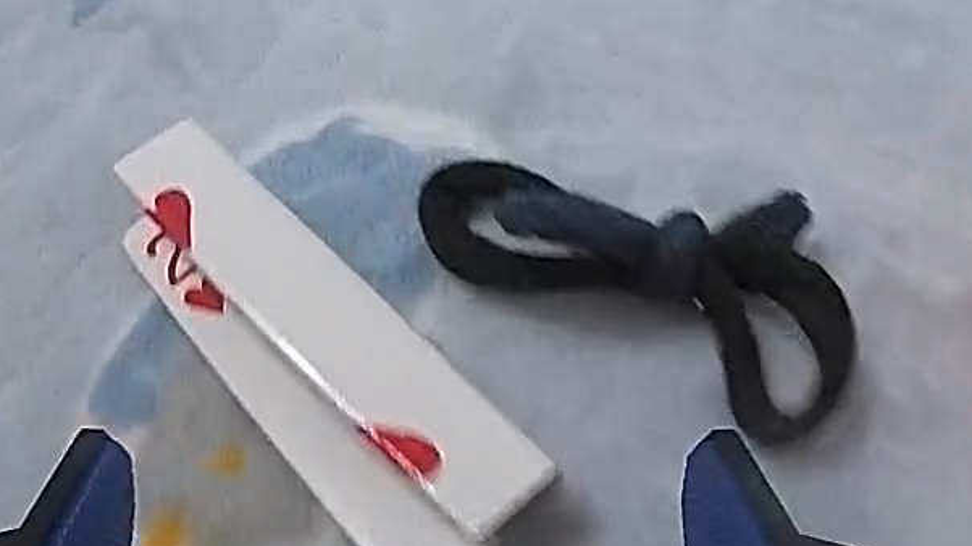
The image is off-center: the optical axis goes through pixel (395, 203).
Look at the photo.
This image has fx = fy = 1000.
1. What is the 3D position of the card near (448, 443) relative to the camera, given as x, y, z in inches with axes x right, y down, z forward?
(0.2, 1.1, 5.0)
